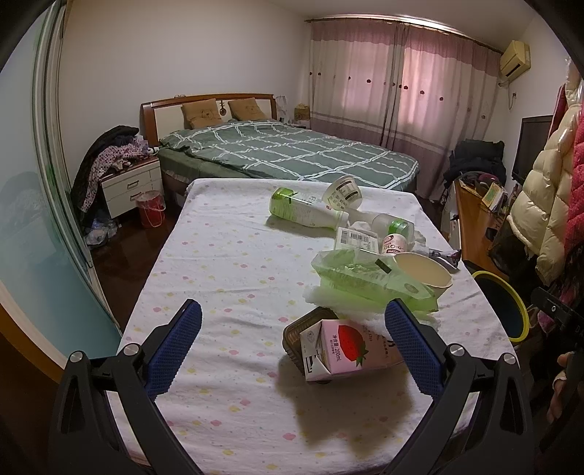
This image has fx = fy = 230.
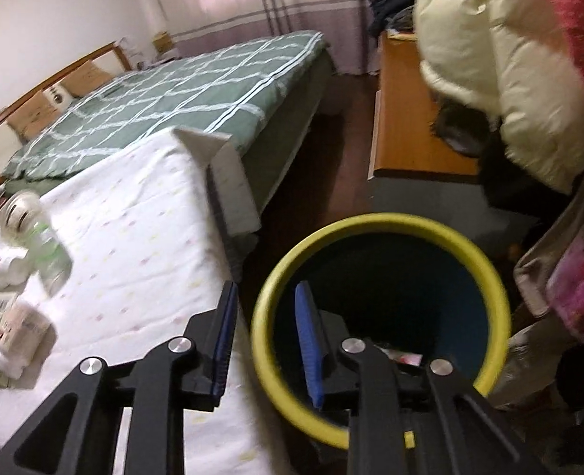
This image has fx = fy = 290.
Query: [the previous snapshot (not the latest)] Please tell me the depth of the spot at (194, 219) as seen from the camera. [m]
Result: 0.44
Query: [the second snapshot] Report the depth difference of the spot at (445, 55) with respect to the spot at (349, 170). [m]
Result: -1.39
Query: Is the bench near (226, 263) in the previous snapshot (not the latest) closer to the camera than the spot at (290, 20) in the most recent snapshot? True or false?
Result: true
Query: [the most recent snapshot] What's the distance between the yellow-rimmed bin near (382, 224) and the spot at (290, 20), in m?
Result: 2.86
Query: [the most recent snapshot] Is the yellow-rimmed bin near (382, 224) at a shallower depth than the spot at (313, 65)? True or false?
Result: true
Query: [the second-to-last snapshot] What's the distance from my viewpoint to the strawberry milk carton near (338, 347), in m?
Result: 0.17
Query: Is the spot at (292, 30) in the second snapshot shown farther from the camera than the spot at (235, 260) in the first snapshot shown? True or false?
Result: true
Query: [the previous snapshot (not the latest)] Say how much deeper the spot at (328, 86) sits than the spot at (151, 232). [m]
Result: 1.26
